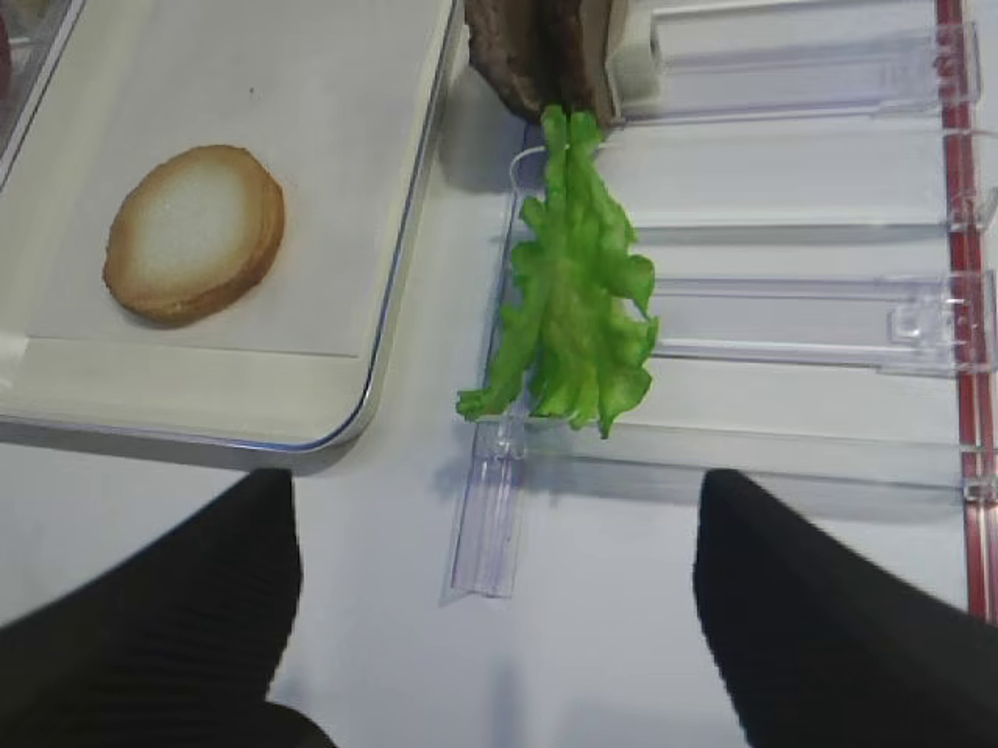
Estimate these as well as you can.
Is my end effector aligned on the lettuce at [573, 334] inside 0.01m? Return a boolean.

False

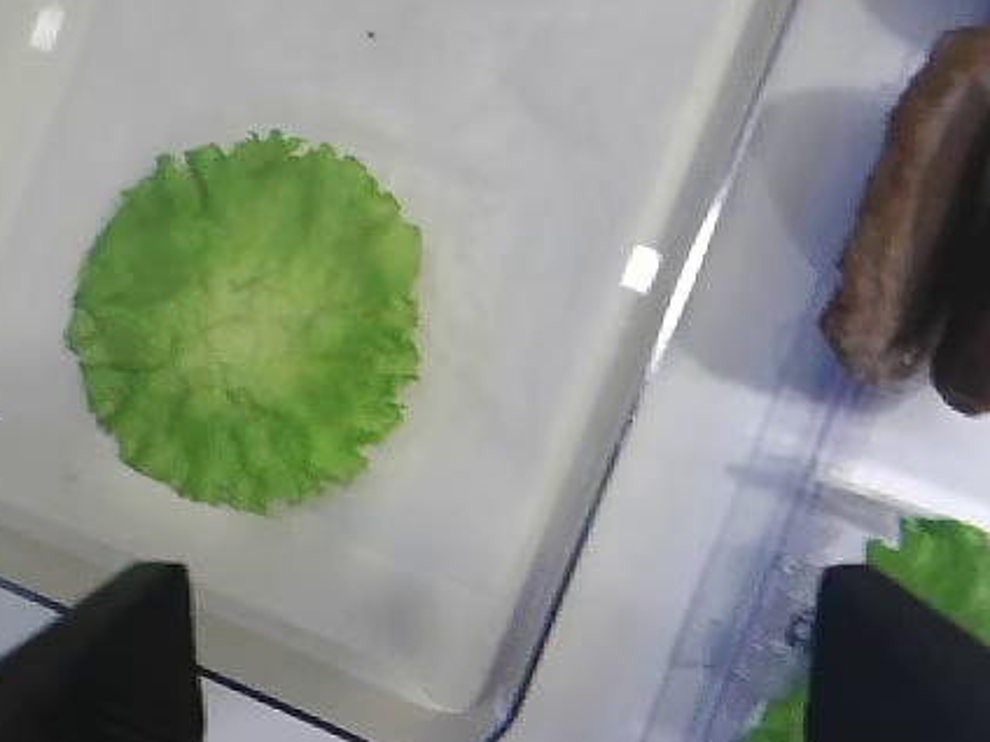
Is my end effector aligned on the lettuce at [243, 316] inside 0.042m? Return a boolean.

False

